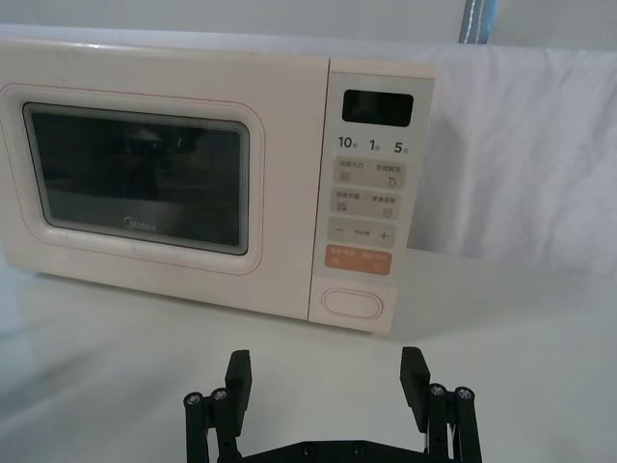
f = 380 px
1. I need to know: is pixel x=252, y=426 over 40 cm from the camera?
nope
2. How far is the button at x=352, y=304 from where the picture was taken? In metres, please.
~0.357 m
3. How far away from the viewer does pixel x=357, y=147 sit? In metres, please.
~0.304 m
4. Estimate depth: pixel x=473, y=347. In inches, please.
~14.9 in
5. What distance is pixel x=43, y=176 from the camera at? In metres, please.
~0.376 m
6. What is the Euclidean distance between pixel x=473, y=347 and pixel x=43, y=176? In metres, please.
~0.463 m
